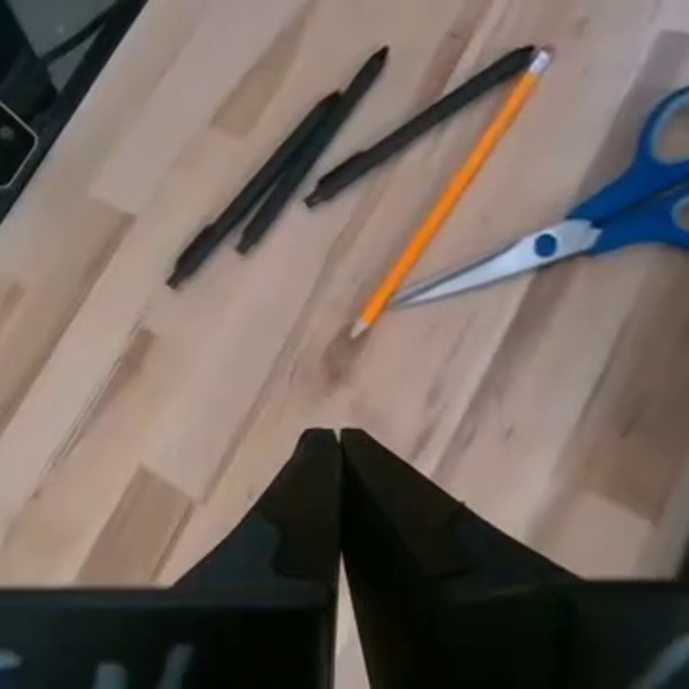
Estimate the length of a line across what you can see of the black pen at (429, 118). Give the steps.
Real span ≈ 14.0 cm
Edges: (305, 201), (534, 48)
Span in pixels = √((534 − 305)² + (201 − 48)²) = 275 px
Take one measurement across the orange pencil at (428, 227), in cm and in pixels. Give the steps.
Real span ≈ 17.7 cm
Edges: (354, 337), (548, 53)
Span in pixels = √((548 − 354)² + (337 − 53)²) = 344 px
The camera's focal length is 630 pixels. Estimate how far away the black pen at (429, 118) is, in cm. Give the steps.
Distance = focal length × real span ÷ span in pixels = 630 × 14.0 ÷ 275 = 32.1 cm
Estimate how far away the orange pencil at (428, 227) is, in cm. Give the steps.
Distance = focal length × real span ÷ span in pixels = 630 × 17.7 ÷ 344 = 32.4 cm
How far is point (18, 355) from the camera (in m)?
0.366
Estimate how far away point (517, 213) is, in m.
0.296
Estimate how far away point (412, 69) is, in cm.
34.0
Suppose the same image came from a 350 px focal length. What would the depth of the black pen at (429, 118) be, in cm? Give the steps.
Distance = focal length × real span ÷ span in pixels = 350 × 14.0 ÷ 275 = 17.8 cm
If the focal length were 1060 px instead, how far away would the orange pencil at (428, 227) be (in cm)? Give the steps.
Distance = focal length × real span ÷ span in pixels = 1060 × 17.7 ÷ 344 = 54.5 cm
